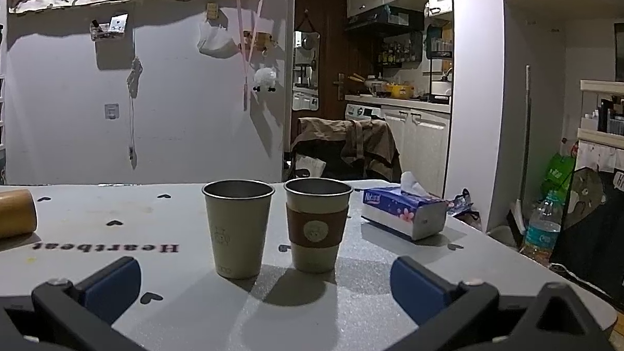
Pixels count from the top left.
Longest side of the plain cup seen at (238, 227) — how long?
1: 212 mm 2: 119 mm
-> 2
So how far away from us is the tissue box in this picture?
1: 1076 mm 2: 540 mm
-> 2
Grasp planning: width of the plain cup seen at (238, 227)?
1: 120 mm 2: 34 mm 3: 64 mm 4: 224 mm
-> 3
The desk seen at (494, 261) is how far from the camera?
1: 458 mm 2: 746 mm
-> 1
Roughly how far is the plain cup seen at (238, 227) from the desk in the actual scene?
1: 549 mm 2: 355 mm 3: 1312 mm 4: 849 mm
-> 2
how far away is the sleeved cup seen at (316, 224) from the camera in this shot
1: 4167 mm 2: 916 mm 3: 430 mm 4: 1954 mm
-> 3
